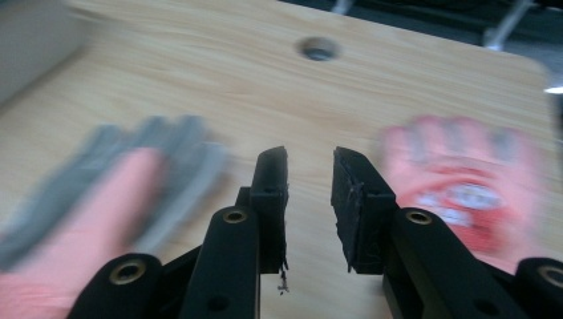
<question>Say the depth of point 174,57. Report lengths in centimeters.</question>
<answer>32.8 cm</answer>
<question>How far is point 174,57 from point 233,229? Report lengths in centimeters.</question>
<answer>31.2 cm</answer>
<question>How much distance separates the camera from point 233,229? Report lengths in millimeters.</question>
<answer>67 mm</answer>
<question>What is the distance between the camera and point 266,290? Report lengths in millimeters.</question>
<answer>189 mm</answer>
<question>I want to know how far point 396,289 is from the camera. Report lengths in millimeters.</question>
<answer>69 mm</answer>
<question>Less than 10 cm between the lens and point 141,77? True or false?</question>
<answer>False</answer>
